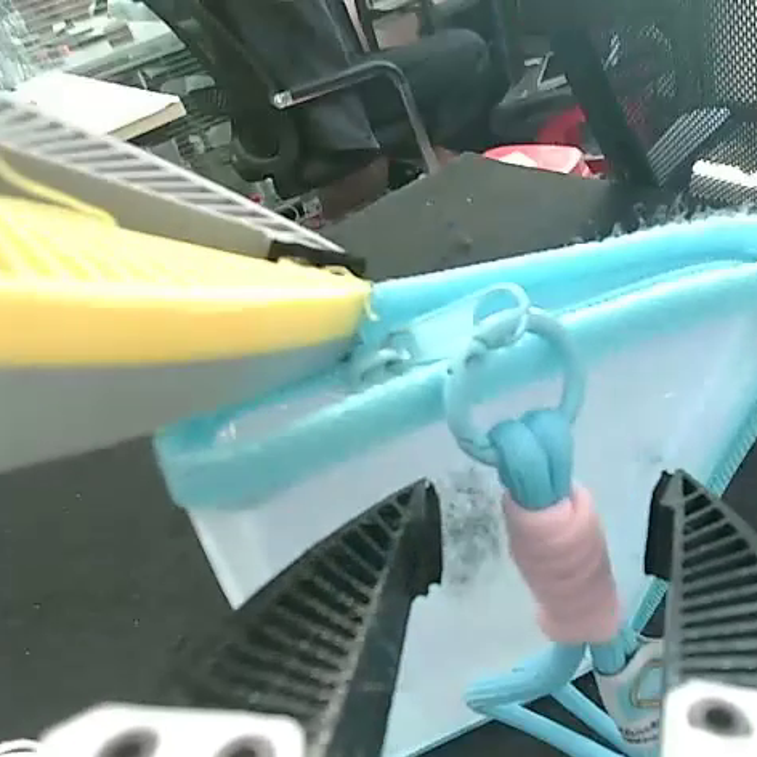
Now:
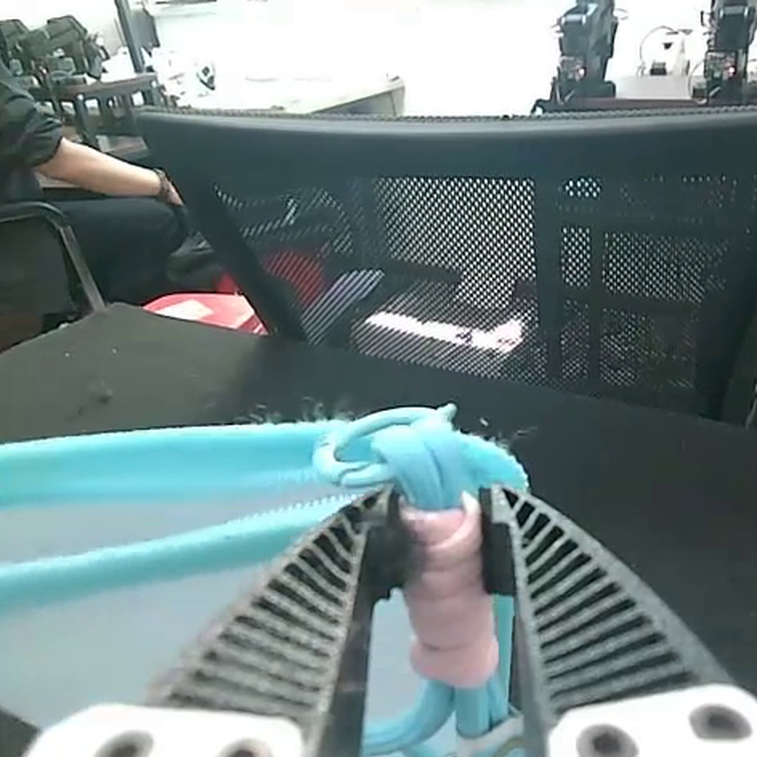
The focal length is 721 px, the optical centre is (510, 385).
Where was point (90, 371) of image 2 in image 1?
[450, 219]
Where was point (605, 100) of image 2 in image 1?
out of view
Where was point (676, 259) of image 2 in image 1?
out of view
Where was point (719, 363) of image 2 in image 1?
out of view
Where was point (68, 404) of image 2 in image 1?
[434, 251]
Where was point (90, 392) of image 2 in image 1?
[452, 239]
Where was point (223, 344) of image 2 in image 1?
[570, 194]
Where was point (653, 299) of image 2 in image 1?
out of view
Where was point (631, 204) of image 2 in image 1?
out of view
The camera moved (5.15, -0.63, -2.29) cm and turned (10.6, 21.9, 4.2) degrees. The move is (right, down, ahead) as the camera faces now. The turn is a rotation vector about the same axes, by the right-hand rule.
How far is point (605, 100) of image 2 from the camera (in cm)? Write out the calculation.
Match in image 1: out of view, so can't triangulate
Depth ≈ 112.3 cm
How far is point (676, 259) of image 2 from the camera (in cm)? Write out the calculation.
Match in image 1: out of view, so can't triangulate
Depth ≈ 44.7 cm
